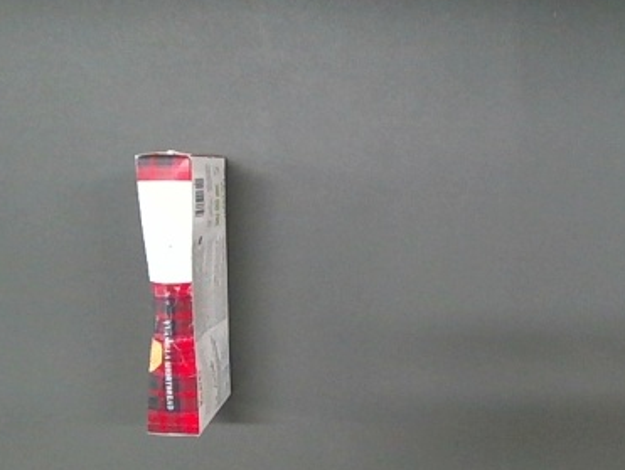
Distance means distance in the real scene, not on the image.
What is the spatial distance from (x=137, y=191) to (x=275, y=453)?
0.26 metres

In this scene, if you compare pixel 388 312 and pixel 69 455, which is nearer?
pixel 388 312

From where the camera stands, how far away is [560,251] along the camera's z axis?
0.53 meters

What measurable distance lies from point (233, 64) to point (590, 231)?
0.32 meters

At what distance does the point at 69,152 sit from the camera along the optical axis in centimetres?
57.1

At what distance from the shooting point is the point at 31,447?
0.61m

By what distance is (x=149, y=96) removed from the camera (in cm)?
55.8

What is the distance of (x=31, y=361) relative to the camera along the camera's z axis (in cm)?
59.8

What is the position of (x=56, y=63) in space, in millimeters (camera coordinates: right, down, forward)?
(-204, -137, 565)

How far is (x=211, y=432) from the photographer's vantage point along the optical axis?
588 millimetres

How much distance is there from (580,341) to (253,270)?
0.949ft

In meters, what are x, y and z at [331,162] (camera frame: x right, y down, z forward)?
(0.017, -0.059, 0.549)

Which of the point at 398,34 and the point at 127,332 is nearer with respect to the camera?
the point at 398,34

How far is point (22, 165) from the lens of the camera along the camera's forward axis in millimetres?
577

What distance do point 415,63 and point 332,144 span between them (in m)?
0.09

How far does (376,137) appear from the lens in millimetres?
543

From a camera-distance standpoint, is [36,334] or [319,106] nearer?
[319,106]

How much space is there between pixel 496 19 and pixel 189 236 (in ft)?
0.96

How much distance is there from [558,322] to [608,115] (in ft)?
0.58

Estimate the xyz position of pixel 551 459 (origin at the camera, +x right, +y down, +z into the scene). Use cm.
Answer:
(21.6, 20.2, 55.5)

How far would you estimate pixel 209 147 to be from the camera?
557mm
